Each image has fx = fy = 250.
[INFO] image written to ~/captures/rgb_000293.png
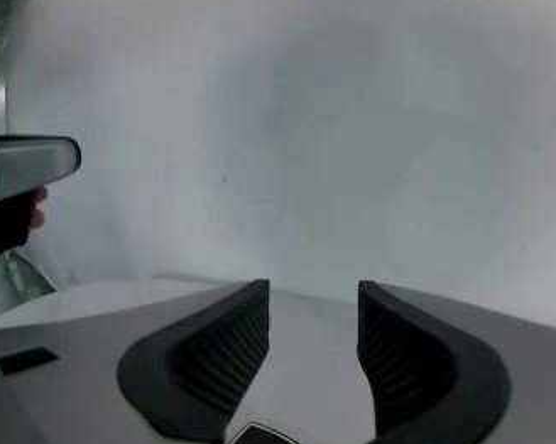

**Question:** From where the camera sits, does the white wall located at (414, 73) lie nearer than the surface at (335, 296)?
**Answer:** yes

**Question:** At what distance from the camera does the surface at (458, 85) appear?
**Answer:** 24.5 cm

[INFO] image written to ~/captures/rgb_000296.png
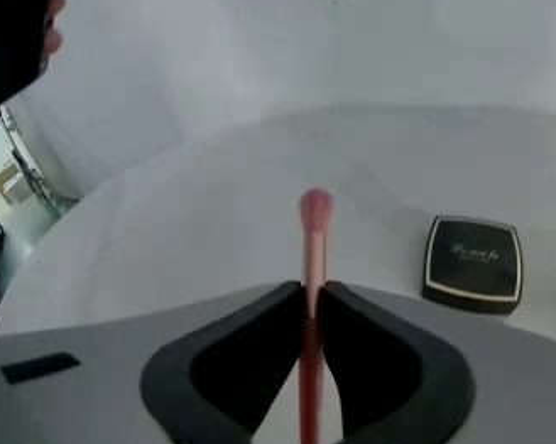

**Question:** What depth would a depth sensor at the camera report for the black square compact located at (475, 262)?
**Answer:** 15.1 cm

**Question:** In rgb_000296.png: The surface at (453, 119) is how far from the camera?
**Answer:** 29.9 cm

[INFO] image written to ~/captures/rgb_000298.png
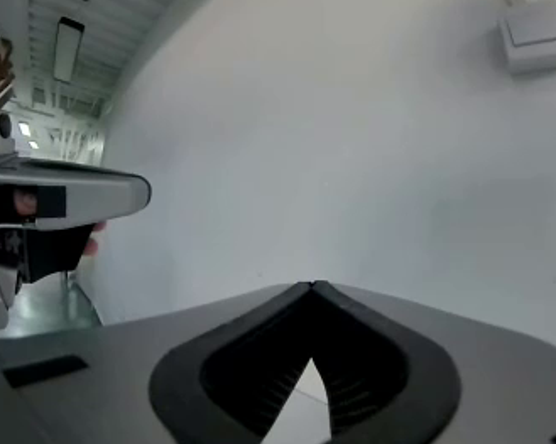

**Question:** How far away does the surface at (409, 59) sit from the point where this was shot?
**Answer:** 31.3 cm

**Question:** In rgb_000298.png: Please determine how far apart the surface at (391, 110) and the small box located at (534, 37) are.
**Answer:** 22.5 cm

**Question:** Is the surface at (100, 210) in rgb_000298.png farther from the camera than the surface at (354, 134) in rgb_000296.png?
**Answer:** no

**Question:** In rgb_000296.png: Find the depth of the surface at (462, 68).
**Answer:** 26.2 cm

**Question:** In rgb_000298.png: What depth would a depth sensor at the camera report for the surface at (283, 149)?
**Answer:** 50.9 cm

